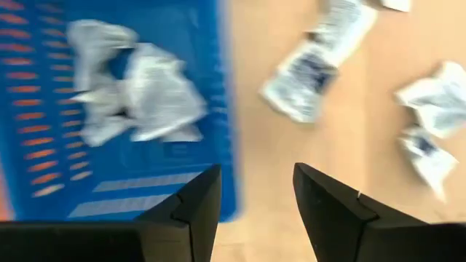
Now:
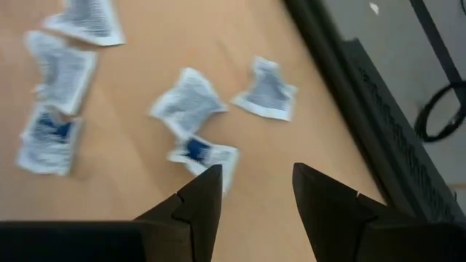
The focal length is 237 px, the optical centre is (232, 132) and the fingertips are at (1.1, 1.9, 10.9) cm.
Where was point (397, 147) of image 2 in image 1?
out of view
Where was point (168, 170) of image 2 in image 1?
[384, 155]
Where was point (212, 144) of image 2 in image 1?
[439, 148]
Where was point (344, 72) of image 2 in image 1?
out of view
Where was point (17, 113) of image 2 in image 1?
[274, 45]
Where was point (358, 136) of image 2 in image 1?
out of view
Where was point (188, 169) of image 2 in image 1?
[412, 160]
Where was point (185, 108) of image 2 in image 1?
[438, 104]
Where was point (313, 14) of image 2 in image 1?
out of view
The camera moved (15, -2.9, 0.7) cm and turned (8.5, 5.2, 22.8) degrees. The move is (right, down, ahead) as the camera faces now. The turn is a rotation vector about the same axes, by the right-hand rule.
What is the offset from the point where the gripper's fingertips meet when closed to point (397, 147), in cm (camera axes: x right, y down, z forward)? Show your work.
Match in image 1: out of view, so can't triangulate
Estimated depth ≈ 19.4 cm
Right of the camera = (x - centre x) * depth / focal length = (397 - 232) * 19.4 / 237 = 13.5 cm
Down from the camera = (y - centre y) * depth / focal length = (147 - 132) * 19.4 / 237 = 1.2 cm
Offset = (right, down, depth) - fingertips = (13.5, 1.2, 19.4) - (1.1, 1.9, 10.9) = (12.4, -0.7, 8.5) cm
Between the fingers? no
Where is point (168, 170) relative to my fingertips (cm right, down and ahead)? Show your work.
Match in image 1: (384, 155)
Lens distortion: small
Without the rotation = (384, 155) rotated by (-8.5, -5.2, -22.8) degrees = (360, 134)
Disparity in x = 360 - 168 = 192 px
Pixels from centre = 360 - 232 = 128 px
Depth = (focal length * move right - pixels from centre * move ahead) / disparity = (237 * 15 - 128 * 0.7) / 192 = (3555 - 89.6) / 192 = 3465.4 / 192 = 18.0 cm
Right of the camera = (x - centre x) * depth / focal length = (168 - 232) * 18.0 / 237 = -4.9 cm
Down from the camera = (y - centre y) * depth / focal length = (170 - 132) * 18.0 / 237 = 2.9 cm
Offset = (right, down, depth) - fingertips = (-4.9, 2.9, 18.0) - (1.1, 1.9, 10.9) = (-6.0, 1.0, 7.1) cm
Between the fingers? no
